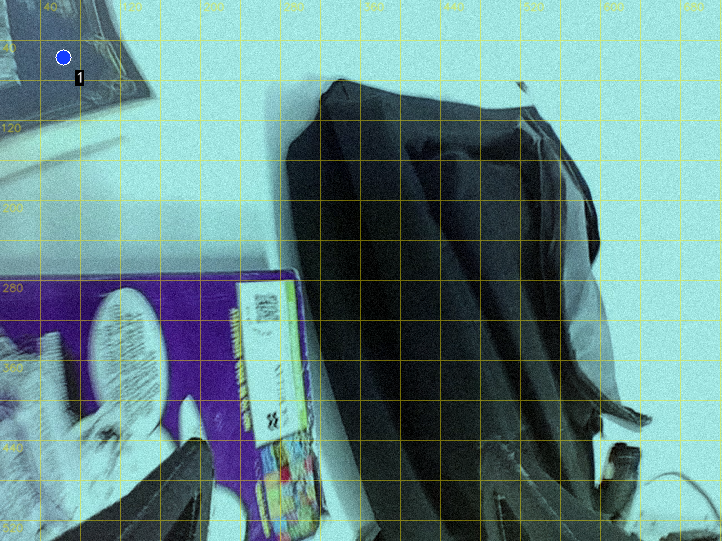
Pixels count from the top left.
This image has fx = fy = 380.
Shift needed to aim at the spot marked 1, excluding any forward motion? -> 0.106 m left, 0.113 m up
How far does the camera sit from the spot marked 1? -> 0.098 m
